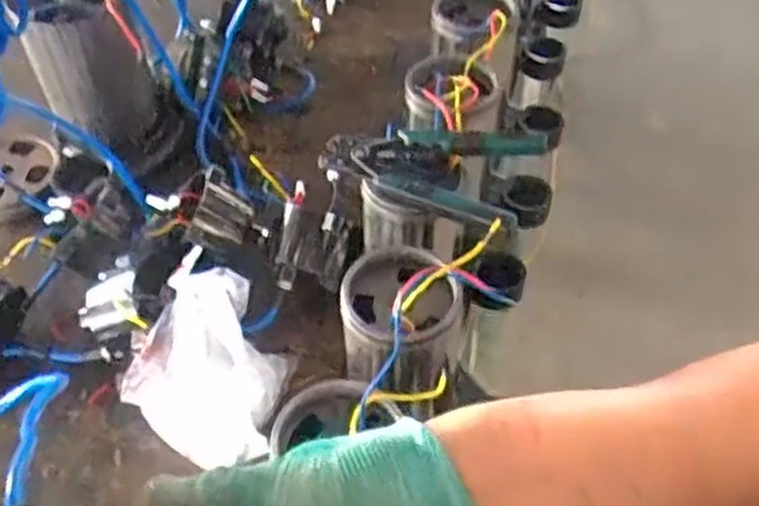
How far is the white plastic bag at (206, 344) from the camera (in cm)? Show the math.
Edge pixels: (249, 282), (150, 427)
True size ~ 15.2 cm
Size in the image = sqrt((249 - 150)**2 + (427 - 282)**2) = 176 px
Focal length ~ 790 px
Depth = focal length * true size / size in the image = 790 * 15.2 / 176 = 68.2 cm
